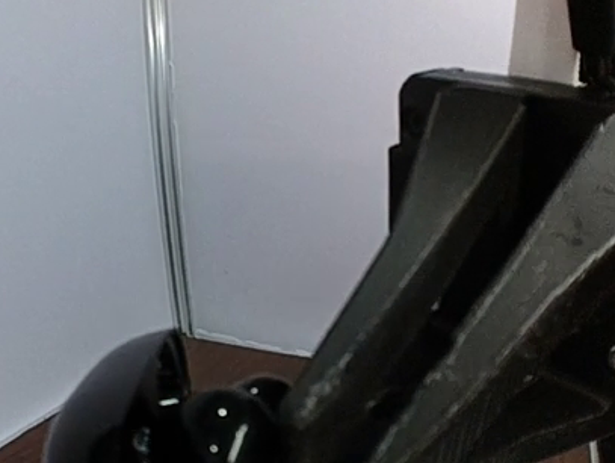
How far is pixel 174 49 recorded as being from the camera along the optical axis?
2.832 ft

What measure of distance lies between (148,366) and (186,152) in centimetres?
86.0

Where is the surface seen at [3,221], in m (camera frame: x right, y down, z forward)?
(-0.408, -0.016, 0.600)

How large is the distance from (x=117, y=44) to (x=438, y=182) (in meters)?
0.840

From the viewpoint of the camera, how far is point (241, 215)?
882 mm

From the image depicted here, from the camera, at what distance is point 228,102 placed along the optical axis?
845 mm

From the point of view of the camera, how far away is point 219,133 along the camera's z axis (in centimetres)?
86.4

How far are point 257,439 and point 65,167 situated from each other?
734mm

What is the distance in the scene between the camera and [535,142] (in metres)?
0.095

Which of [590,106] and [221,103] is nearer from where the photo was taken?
[590,106]

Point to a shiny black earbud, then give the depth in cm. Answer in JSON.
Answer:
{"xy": [234, 454], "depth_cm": 7.2}

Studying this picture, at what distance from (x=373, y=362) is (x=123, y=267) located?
0.822m

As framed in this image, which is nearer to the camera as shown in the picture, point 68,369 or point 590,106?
point 590,106

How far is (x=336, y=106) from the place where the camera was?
2.534 ft

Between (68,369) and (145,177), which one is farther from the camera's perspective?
(145,177)

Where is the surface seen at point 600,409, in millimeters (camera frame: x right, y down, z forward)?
(58, 33, 84)

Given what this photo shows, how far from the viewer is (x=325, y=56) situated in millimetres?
763

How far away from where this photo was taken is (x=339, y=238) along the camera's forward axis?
81.8cm
